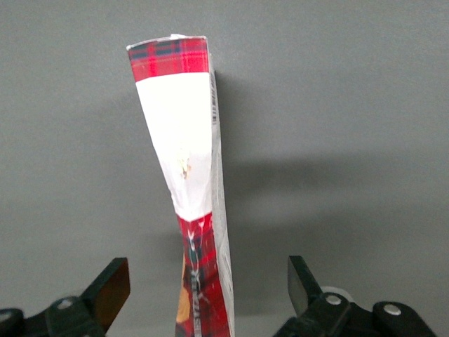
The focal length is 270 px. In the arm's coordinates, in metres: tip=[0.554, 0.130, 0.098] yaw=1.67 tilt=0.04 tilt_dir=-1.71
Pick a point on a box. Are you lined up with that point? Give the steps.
Box: at (179, 134)
Going straight down, the gripper lands at: (206, 259)
Gap right in the picture ≈ -0.010 m
Gap up in the picture ≈ 0.074 m
Picture right, in the arm's axes = (cos(yaw), sin(yaw)) = (cos(1.67), sin(1.67)) = (-0.099, 0.995)
Picture up, in the arm's axes = (-sin(yaw), cos(yaw)) = (-0.995, -0.099)
Move = gap right × picture right + gap up × picture up = -0.010 × (-0.099, 0.995) + 0.074 × (-0.995, -0.099) = (-0.073, -0.017) m
Goal = tip + move = (0.554, 0.130) + (-0.073, -0.017) = (0.481, 0.113) m
Distance to move = √((-0.073)² + (-0.017)²) = 0.075 m
Lined up (within 0.02 m)? 0.075 ≥ 0.02, so no
